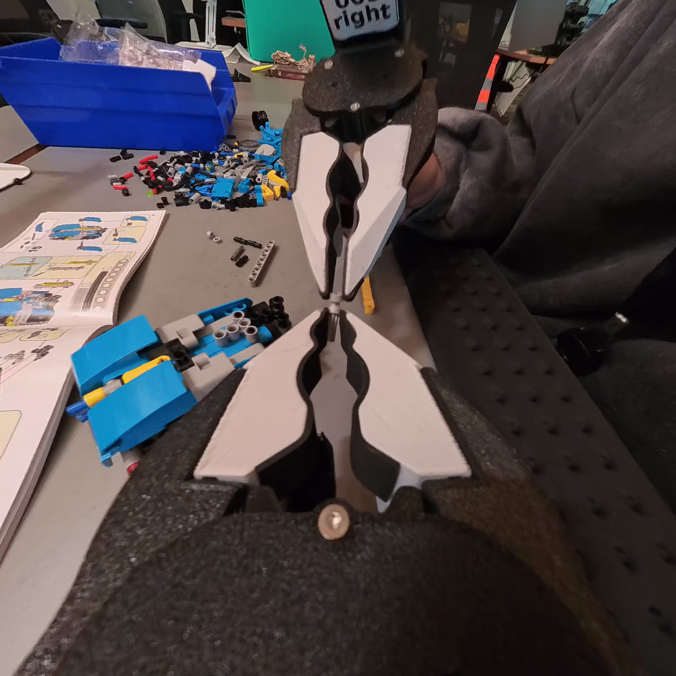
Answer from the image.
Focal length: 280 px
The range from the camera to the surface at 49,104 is 40 cm.
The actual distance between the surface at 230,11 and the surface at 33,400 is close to 306 cm.
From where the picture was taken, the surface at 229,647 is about 4 cm away.
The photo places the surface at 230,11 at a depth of 202 cm.
